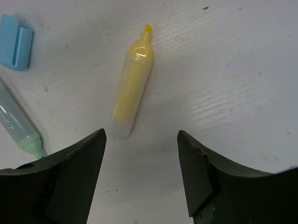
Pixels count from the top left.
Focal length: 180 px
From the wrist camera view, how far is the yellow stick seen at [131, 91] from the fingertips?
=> 4.0 centimeters
